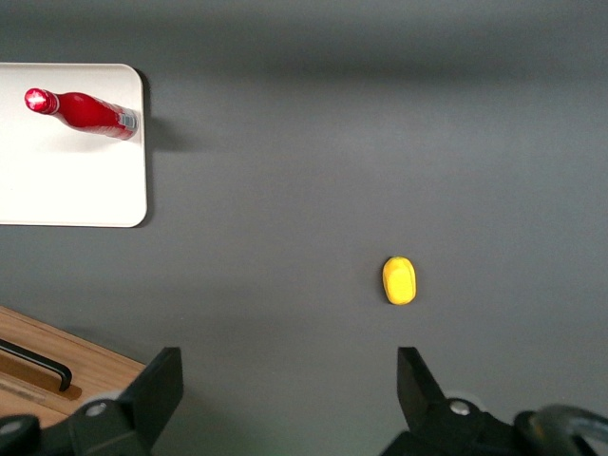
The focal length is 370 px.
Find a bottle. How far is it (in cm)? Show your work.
Location: (81, 111)
Opposite edges: (75, 128), (86, 95)
Size in pixels = sqrt((86 - 75)^2 + (128 - 95)^2) = 35 px
Actual size: about 4.7 cm
Distance = focal length * actual size / size in pixels = 370 * 4.7 / 35 = 49.7 cm
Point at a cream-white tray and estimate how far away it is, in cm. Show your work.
Location: (66, 176)
Opposite edges: (73, 64), (73, 225)
Size in pixels = 225 - 64 = 161 px
Actual size: about 26.7 cm
Distance = focal length * actual size / size in pixels = 370 * 26.7 / 161 = 61.4 cm
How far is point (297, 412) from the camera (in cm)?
66.4
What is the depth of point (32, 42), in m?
0.590
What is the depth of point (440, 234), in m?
0.612
